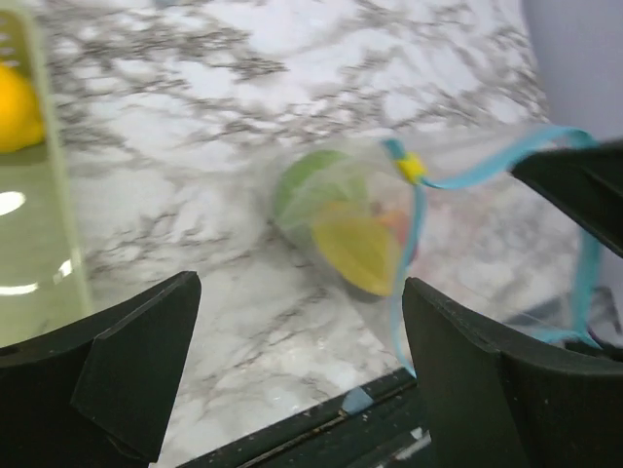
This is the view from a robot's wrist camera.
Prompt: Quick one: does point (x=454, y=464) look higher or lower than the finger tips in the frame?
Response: lower

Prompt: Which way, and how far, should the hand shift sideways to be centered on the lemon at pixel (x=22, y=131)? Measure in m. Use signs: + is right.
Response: -0.20

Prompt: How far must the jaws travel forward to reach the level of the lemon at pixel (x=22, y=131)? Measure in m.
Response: 0.15

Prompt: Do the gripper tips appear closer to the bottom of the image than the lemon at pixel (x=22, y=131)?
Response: yes

